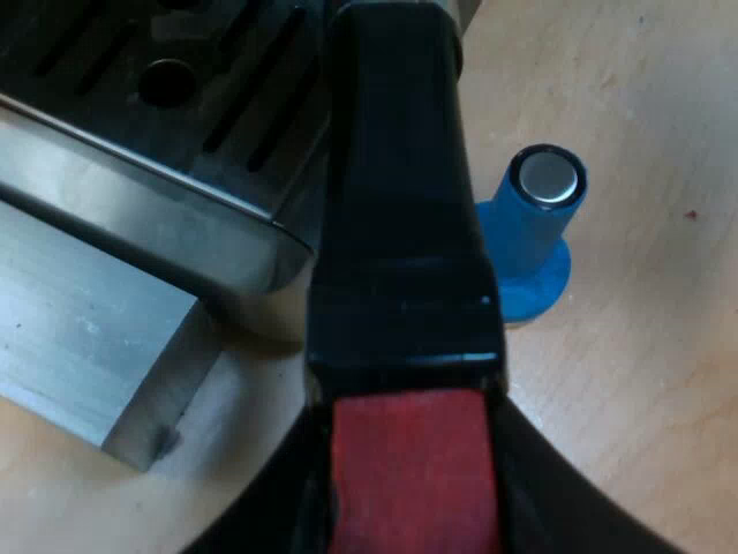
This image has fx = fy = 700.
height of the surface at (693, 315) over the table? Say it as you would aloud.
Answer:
zero millimetres
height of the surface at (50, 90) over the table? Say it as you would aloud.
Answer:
fifty-eight millimetres
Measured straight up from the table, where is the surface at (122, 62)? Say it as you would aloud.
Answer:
fifty-seven millimetres
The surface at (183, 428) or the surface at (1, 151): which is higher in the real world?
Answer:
the surface at (1, 151)
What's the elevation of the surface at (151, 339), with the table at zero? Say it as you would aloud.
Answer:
fifty-two millimetres
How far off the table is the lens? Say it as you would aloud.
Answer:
two hundred fifty-two millimetres
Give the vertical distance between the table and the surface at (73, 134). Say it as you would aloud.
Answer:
fifty-seven millimetres
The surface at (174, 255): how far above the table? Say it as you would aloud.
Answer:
fifty-two millimetres
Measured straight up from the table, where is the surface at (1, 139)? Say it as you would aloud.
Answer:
fifty-four millimetres
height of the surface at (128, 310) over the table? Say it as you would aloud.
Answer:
fifty-two millimetres
